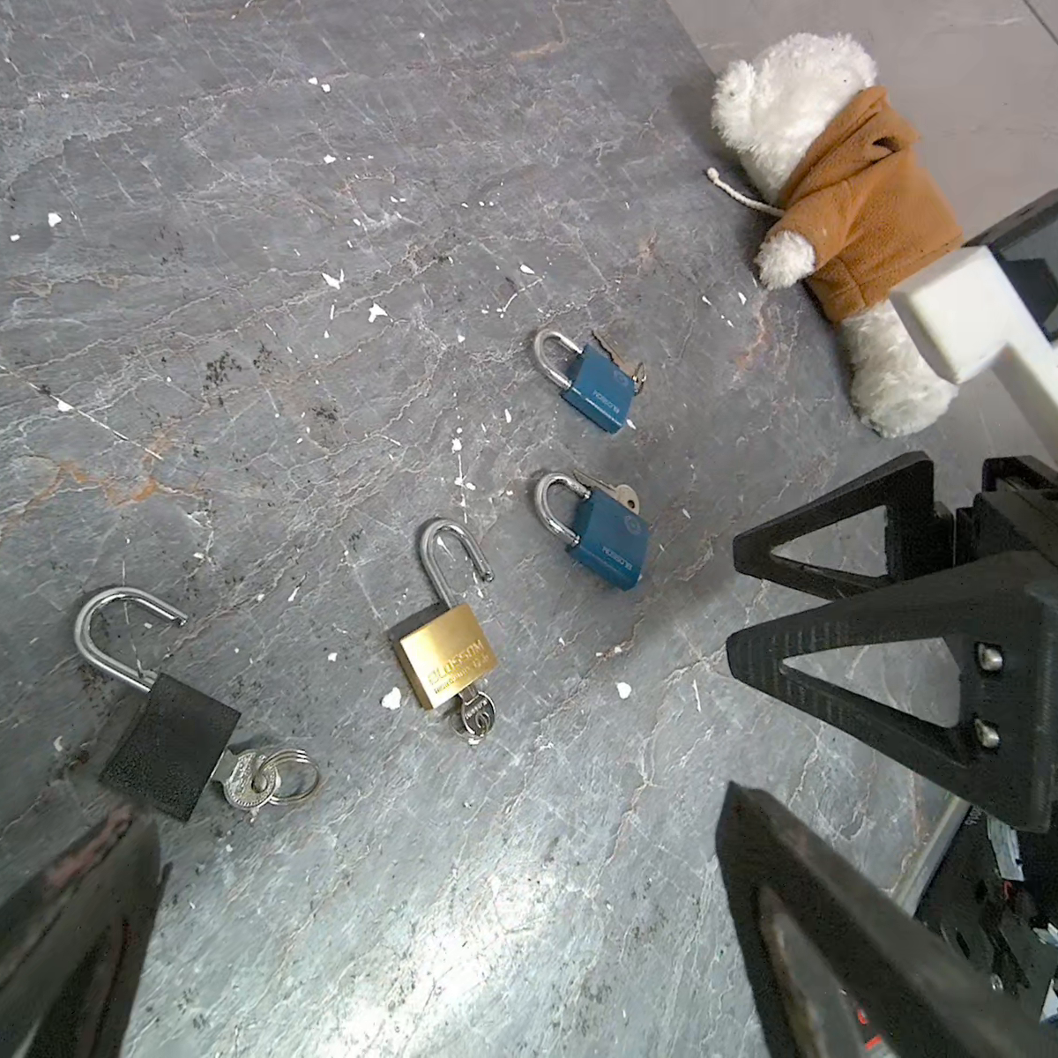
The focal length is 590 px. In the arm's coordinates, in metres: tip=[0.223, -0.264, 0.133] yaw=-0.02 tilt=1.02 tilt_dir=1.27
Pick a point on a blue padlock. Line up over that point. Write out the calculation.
Blue padlock: at (604, 538)
Going straight down, the gripper lands at: (285, 845)
Gap right in the image ~ 0.132 m
Gap up in the image ~ 0.119 m
Image right, in the arm's axes = (cos(yaw), sin(yaw)) = (cos(-0.02), sin(-0.02)) = (1.000, -0.020)
Image up, in the arm's axes = (-sin(yaw), cos(yaw)) = (0.020, 1.000)
Move = gap right * image right + gap up * image up = 0.132 * (1.000, -0.020) + 0.119 * (0.020, 1.000) = (0.134, 0.116) m
Target = tip + move = (0.223, -0.264) + (0.134, 0.116) = (0.357, -0.148) m
Length of the move = sqrt(0.134**2 + 0.116**2) = 0.177 m
Already lined up (within 0.02 m)? 0.177 >= 0.02, so no
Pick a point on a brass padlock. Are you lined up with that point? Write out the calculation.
Brass padlock: at (445, 651)
Going straight down, the gripper lands at: (285, 845)
Gap right in the image ~ 0.051 m
Gap up in the image ~ 0.061 m
Image right, in the arm's axes = (cos(yaw), sin(yaw)) = (cos(-0.02), sin(-0.02)) = (1.000, -0.020)
Image up, in the arm's axes = (-sin(yaw), cos(yaw)) = (0.020, 1.000)
Move = gap right * image right + gap up * image up = 0.051 * (1.000, -0.020) + 0.061 * (0.020, 1.000) = (0.052, 0.060) m
Target = tip + move = (0.223, -0.264) + (0.052, 0.060) = (0.275, -0.204) m
Length of the move = sqrt(0.052**2 + 0.060**2) = 0.079 m
Lined up (within 0.02 m)? 0.079 >= 0.02, so no
